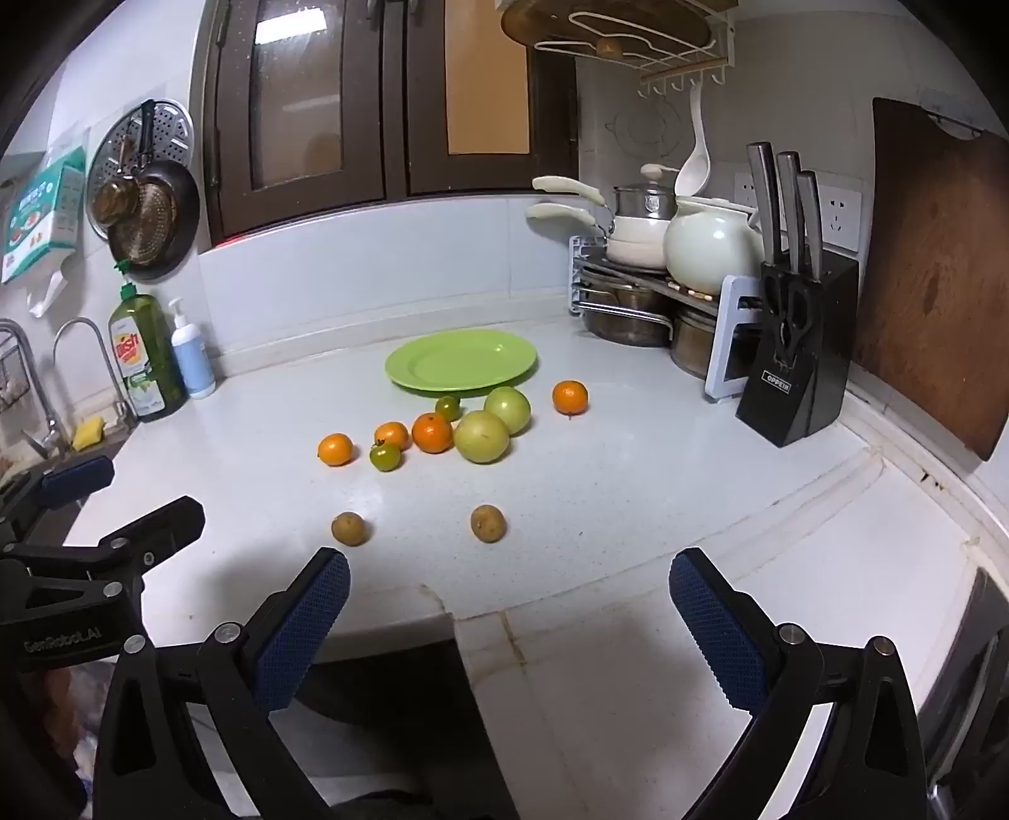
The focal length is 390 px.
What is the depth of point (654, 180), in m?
0.532
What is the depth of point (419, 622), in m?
0.234
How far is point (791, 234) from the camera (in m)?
0.271
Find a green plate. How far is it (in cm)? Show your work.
Pixel: (453, 360)
Edge pixels: (385, 369), (535, 351)
Span in the image = sqrt((535 - 385)^2 + (369 - 351)^2) = 151 px
Actual span ≈ 22.0 cm
Depth = focal length * actual span / span in the image = 390 * 22.0 / 151 = 56.8 cm
